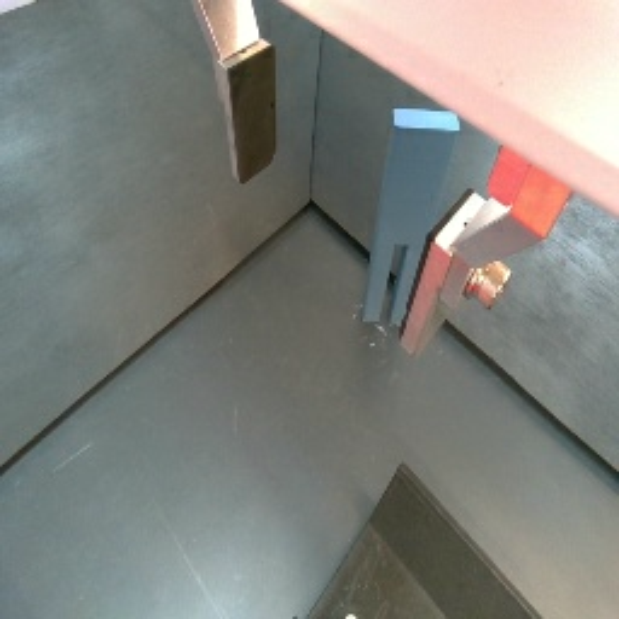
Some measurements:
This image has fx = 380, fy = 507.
For this image, determine the depth of point column 204, row 305.
[A] 35.5 cm
[B] 49.9 cm
=> A
In this photo, does point column 143, row 296 lie less than 20 cm from the point the shot was taken from?
[A] Yes
[B] No
=> B
depth check: point column 559, row 513 beyond point column 337, row 313?
[A] No
[B] Yes
=> A
